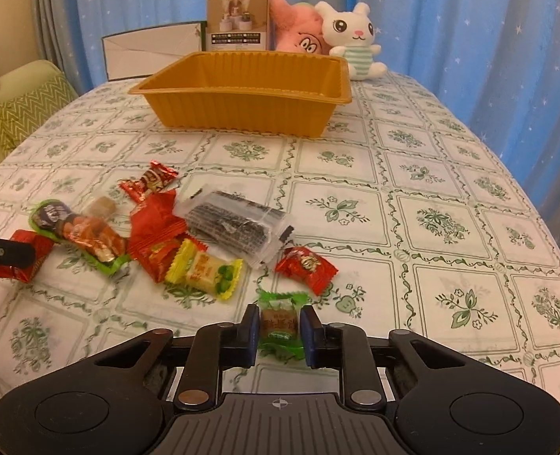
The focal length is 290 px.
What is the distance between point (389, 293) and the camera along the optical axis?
0.623ft

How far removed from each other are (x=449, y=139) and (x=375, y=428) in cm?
45.2

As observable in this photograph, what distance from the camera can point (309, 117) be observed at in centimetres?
31.9

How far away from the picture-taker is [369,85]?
55.1 centimetres

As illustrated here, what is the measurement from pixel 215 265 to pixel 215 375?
5.05 inches

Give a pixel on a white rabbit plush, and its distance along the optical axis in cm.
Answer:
(353, 38), 49.9 cm

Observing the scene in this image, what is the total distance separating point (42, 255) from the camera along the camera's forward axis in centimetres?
19.0

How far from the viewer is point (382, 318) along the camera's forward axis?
17.5 cm

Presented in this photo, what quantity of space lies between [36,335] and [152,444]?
192 mm

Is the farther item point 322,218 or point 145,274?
point 322,218

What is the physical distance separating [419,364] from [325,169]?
253 mm

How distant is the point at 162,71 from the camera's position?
0.371 metres

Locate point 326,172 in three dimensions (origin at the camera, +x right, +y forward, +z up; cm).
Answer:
(4.7, 29.3, 5.6)

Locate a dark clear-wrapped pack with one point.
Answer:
(237, 225)

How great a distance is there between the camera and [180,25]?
0.512 m

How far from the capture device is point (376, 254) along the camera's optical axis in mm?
215

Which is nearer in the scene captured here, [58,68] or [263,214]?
[263,214]

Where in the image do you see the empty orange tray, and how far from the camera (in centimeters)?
(240,103), 31.5 centimeters

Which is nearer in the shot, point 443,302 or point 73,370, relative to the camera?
point 73,370

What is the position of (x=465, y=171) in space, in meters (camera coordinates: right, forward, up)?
(0.236, 0.319, 0.074)

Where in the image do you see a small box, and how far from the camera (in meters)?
[238,23], 0.521 meters

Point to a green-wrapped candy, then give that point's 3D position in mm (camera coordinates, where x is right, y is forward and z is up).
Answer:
(280, 302), at (0, 140, -37)

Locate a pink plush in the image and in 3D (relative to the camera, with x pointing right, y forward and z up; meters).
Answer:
(300, 32), at (0.044, 0.537, 0.422)
